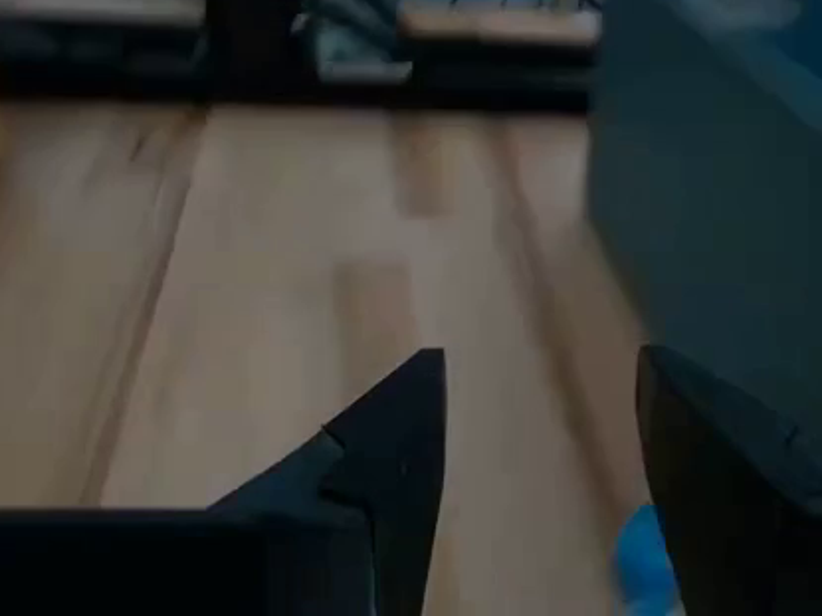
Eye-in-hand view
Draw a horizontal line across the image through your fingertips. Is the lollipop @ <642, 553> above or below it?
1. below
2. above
1
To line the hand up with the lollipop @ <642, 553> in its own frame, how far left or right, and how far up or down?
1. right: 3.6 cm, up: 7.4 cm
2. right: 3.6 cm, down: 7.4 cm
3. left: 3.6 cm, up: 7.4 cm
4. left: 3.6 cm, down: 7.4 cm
2
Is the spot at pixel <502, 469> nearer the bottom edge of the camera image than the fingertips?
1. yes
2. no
1
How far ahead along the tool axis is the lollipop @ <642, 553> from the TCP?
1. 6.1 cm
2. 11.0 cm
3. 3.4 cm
3
